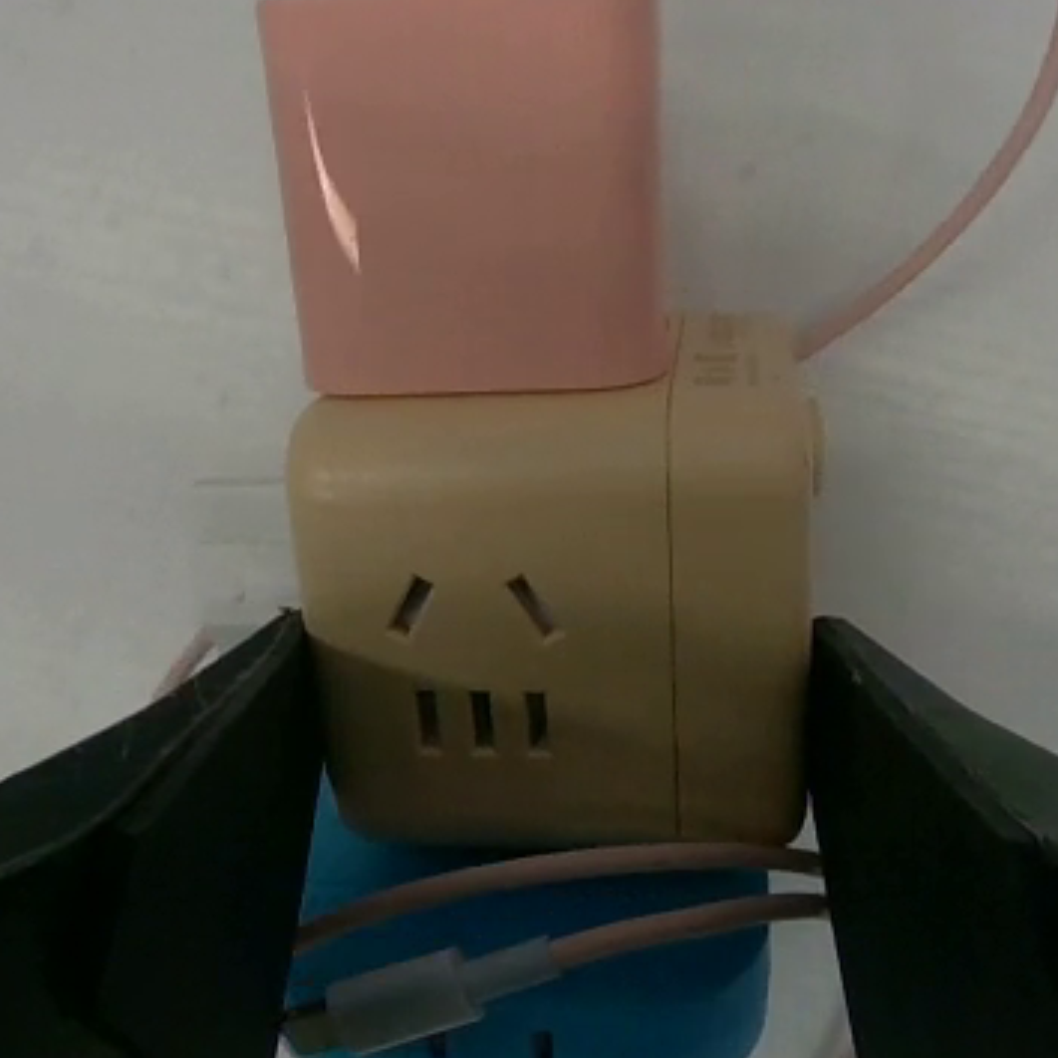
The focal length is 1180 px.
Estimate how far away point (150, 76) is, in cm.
18.9
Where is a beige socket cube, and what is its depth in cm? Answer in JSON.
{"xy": [527, 545], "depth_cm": 12.5}
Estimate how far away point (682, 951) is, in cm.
13.8
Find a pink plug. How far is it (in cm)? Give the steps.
Position in the image: (461, 171)
Edges: (281, 192), (657, 181)
Span in the image = sqrt((657 - 281)^2 + (192 - 181)^2) = 376 px
Physical span: about 4.0 cm
Distance from the camera = focal length * physical span / span in the image = 1180 * 4.0 / 376 = 12.6 cm
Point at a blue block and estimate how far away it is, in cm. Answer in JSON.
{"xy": [584, 1005], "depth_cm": 13.7}
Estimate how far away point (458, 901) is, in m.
0.14
